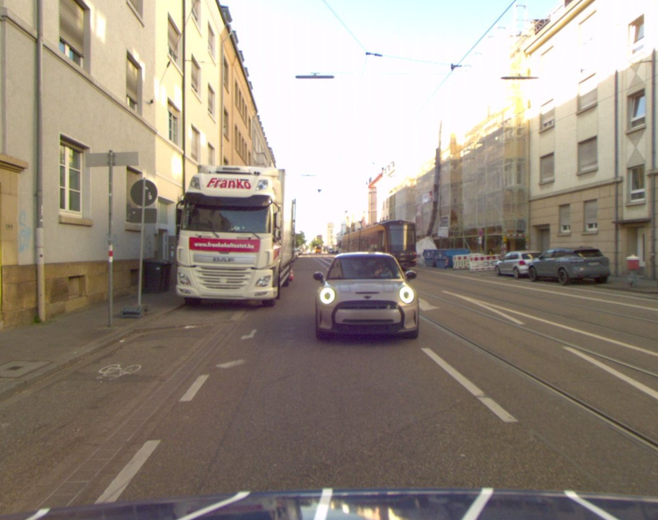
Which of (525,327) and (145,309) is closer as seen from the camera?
(525,327)

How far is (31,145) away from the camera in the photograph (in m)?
9.01

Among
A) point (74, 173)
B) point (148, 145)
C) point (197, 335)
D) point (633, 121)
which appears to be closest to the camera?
point (197, 335)

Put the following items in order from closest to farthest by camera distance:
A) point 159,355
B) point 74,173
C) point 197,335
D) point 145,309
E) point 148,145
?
point 159,355 < point 197,335 < point 74,173 < point 145,309 < point 148,145

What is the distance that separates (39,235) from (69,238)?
1.33 meters

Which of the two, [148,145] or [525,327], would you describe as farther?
[148,145]

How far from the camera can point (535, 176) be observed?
100 feet

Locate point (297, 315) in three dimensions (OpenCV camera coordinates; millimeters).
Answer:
(-766, 1371, 11718)

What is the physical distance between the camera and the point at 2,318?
8147 millimetres

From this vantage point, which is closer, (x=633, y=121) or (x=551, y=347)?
(x=551, y=347)

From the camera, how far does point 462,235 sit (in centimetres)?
4492

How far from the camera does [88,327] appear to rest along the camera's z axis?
369 inches

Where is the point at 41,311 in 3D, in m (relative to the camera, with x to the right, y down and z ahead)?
(-5.52, 0.98, 9.10)

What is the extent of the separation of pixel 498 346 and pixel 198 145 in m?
19.5

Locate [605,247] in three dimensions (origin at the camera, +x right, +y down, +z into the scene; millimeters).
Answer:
(13723, -650, 23407)

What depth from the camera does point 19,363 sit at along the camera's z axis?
6.52m

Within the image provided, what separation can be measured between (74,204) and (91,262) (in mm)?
1438

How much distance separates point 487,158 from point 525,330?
88.2 ft

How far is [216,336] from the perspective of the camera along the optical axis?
358 inches

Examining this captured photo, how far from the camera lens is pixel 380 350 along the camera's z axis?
7.58 m

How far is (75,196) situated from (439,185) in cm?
3797

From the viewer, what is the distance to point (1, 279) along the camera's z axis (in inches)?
318

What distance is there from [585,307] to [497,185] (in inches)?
817
